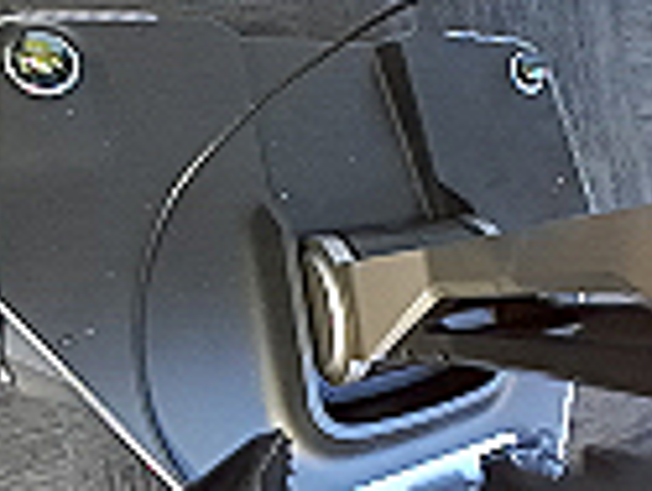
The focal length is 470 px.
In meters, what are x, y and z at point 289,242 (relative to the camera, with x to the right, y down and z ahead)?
(-0.032, -0.002, 0.422)

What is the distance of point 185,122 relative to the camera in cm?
43.9

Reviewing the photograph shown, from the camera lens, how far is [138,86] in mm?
431

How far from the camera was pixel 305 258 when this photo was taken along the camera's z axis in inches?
15.54

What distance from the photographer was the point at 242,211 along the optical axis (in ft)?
1.436

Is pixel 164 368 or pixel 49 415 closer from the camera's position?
pixel 164 368

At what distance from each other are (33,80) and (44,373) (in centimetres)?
23.4

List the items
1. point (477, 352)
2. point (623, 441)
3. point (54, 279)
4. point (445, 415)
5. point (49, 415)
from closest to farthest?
point (477, 352) → point (54, 279) → point (445, 415) → point (49, 415) → point (623, 441)

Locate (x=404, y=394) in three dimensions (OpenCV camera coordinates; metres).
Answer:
(0.078, 0.148, 0.459)

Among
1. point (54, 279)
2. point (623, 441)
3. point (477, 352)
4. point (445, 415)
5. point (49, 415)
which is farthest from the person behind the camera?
point (623, 441)

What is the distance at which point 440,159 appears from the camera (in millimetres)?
539

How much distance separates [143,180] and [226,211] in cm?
7.5

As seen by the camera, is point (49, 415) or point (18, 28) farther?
point (49, 415)

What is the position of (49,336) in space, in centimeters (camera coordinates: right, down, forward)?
(-20.8, 6.9, 35.8)

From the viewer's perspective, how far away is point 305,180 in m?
0.509

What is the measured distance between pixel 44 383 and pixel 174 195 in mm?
178

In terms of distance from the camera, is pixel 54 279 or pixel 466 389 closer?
pixel 54 279

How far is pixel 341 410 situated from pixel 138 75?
0.356 metres

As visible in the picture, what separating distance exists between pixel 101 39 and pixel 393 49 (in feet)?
1.047

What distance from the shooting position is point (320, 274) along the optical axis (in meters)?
0.372

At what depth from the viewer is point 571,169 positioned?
0.610 metres

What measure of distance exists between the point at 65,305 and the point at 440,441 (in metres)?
0.353

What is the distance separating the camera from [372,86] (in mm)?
585
